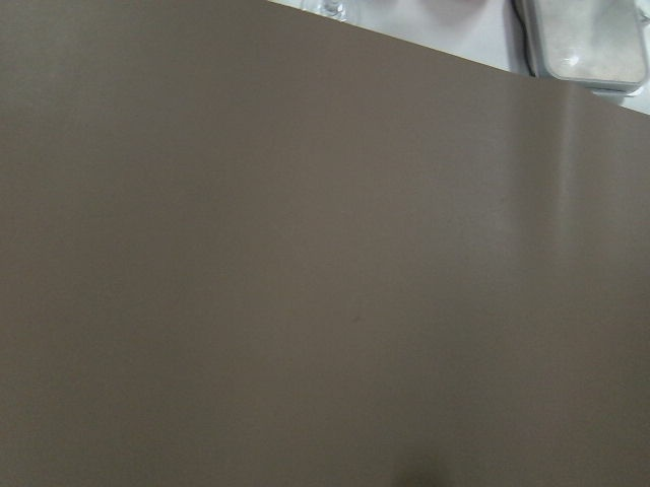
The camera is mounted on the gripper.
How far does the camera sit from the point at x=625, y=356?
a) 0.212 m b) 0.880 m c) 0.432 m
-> c) 0.432 m
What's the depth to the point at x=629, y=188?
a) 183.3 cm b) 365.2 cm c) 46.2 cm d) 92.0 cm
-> c) 46.2 cm
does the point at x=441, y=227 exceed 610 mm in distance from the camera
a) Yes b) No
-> b) No
